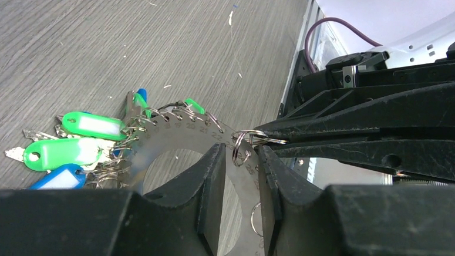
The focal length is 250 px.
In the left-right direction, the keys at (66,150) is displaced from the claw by 131 millimeters left.
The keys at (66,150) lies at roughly 188 millimeters from the camera.
